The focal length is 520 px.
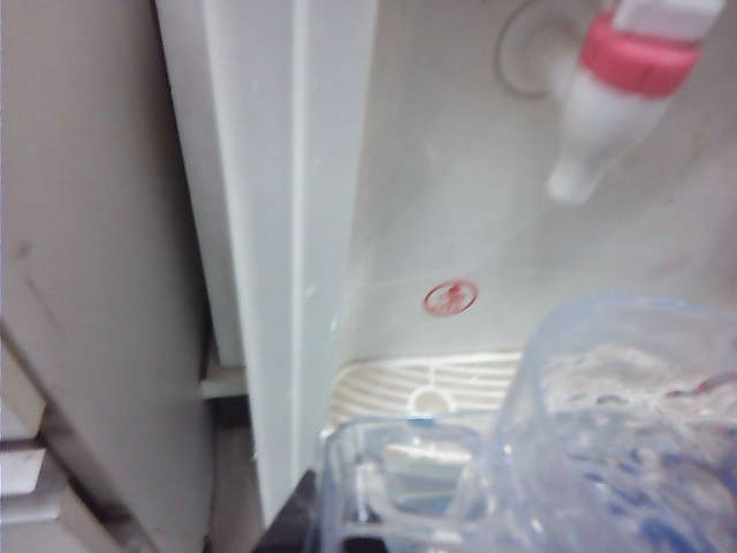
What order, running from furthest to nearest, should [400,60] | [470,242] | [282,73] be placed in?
[470,242], [400,60], [282,73]

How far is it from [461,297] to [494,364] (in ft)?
0.19

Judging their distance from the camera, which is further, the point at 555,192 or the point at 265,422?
the point at 265,422

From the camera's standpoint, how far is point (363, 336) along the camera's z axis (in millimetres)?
261

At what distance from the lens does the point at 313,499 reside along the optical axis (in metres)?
0.09

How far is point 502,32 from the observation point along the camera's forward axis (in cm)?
16.0

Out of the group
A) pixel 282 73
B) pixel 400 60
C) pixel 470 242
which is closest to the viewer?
pixel 282 73

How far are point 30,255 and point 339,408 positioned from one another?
151 millimetres

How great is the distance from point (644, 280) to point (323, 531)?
22.9 cm

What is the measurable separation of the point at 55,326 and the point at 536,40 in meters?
0.23

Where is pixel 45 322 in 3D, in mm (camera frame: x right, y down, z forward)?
(-148, 20, 233)

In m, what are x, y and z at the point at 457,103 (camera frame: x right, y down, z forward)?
(0.027, -0.058, 0.175)

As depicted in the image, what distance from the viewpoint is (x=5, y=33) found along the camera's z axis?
0.654ft

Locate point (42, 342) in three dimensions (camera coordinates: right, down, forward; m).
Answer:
(-0.151, 0.029, 0.235)

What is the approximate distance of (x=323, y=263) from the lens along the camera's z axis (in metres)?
0.17

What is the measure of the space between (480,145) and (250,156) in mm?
90

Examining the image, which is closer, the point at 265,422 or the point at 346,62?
the point at 346,62

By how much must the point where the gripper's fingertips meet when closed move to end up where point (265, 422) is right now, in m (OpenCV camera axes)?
(-0.042, 0.028, 0.143)

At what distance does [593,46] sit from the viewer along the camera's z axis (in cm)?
11.8

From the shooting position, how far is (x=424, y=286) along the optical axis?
0.24m

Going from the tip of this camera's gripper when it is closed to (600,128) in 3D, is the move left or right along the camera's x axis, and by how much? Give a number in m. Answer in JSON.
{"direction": "right", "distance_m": 0.063}

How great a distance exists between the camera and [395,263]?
227 mm

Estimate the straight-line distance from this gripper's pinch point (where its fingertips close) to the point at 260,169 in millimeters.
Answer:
81

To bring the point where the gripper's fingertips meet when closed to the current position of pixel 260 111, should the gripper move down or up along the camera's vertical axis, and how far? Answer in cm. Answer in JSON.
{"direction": "up", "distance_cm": 7.8}

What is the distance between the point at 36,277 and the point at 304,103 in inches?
6.66

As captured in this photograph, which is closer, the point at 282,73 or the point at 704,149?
the point at 282,73

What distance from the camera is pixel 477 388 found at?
27.6 cm
